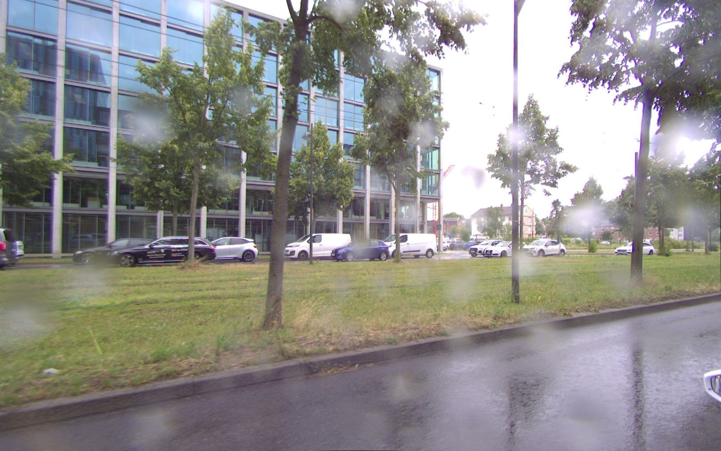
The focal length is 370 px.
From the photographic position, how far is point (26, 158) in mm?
20696

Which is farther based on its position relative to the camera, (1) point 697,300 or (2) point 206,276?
(2) point 206,276

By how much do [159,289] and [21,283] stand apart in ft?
12.4

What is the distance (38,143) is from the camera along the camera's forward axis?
868 inches

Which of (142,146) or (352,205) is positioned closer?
(142,146)

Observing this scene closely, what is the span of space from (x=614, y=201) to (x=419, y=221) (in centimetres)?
3022

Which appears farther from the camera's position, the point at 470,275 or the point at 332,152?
the point at 332,152

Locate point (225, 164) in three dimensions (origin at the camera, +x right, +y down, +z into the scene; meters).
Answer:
(-5.90, -2.64, 15.88)

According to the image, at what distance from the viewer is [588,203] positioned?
4855 cm

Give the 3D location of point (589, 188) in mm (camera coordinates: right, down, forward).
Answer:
(30372, -5118, 49657)

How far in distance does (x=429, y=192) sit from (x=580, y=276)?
1544 inches

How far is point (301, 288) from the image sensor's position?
29.4ft

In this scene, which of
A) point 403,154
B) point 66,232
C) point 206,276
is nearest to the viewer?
point 206,276

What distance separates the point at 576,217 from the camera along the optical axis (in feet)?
166

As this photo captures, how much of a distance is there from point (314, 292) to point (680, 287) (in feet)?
29.1

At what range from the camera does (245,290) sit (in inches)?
334

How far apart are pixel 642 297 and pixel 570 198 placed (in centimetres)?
4942

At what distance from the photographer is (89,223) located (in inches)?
1322

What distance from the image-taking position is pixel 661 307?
780 centimetres

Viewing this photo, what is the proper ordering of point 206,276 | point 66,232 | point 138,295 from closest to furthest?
1. point 138,295
2. point 206,276
3. point 66,232

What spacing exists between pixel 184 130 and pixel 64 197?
27825mm

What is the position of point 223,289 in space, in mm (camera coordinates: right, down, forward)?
(-3174, 1332, 8412)

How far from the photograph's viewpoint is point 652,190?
32895mm
